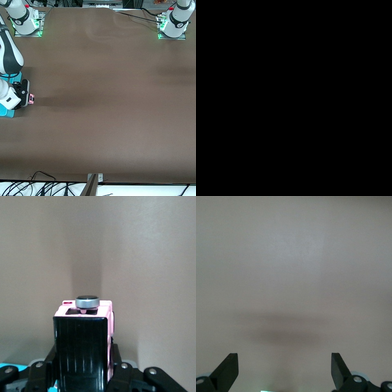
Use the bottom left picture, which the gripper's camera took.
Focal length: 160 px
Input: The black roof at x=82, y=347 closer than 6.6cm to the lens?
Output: no
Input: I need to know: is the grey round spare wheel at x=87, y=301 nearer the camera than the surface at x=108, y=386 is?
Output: no
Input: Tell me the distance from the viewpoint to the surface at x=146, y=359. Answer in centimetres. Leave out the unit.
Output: 29.5
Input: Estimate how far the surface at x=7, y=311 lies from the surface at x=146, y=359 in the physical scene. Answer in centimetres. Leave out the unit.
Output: 29.1
